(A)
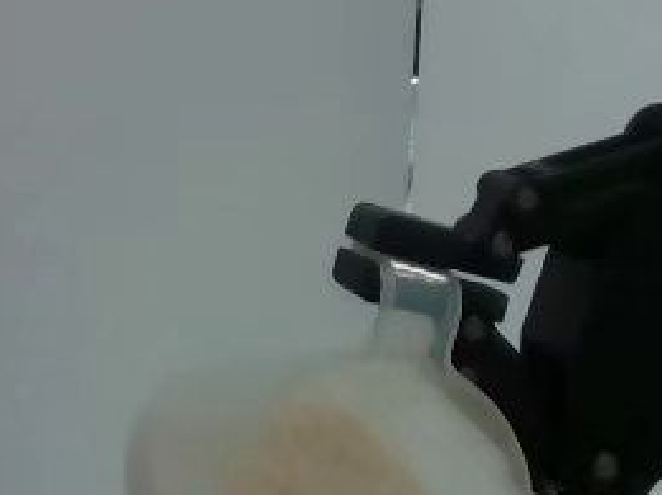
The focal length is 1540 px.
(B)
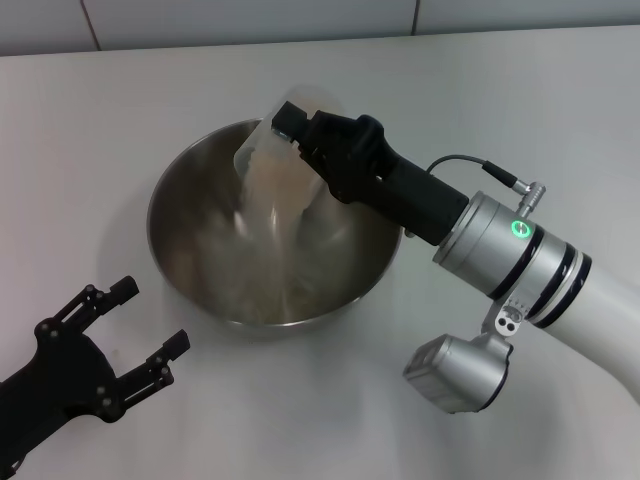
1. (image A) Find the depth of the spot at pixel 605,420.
Roughly 33 cm
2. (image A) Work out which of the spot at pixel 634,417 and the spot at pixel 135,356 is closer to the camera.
The spot at pixel 634,417
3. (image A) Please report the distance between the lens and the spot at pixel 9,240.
Roughly 68 cm
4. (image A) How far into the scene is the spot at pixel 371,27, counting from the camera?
Roughly 93 cm
